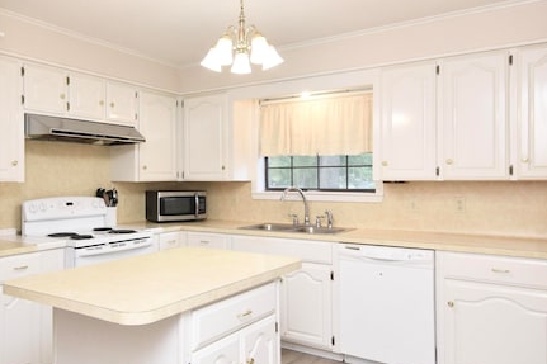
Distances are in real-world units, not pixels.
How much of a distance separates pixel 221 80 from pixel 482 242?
2.60 meters

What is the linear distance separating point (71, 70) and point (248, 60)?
6.18ft

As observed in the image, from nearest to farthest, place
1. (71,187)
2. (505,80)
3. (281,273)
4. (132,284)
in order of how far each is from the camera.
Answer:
(132,284), (281,273), (505,80), (71,187)

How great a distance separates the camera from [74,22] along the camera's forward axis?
3.19m

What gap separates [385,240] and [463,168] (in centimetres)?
73

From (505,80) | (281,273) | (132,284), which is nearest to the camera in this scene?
(132,284)

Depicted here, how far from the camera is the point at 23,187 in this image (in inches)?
130

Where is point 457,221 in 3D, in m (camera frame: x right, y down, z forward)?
(1.35, 0.29, 3.53)

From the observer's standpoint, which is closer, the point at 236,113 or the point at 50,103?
the point at 50,103

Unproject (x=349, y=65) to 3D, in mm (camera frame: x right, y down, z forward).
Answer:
(590, -926, 3673)

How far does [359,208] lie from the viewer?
3898mm

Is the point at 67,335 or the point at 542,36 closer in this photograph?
the point at 67,335

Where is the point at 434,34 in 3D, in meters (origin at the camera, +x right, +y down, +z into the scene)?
(1.13, -1.05, 3.37)

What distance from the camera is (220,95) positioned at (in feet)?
14.0

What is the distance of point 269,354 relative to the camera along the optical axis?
210 cm

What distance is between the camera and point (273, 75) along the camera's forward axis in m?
4.03

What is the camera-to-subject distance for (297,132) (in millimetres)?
4191

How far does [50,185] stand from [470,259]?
10.3 feet

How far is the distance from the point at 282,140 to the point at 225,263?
7.51 ft

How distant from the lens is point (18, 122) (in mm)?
2939

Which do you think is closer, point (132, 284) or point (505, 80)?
point (132, 284)

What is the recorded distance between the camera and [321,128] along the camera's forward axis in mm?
4077

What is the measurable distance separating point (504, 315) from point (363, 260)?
86 centimetres
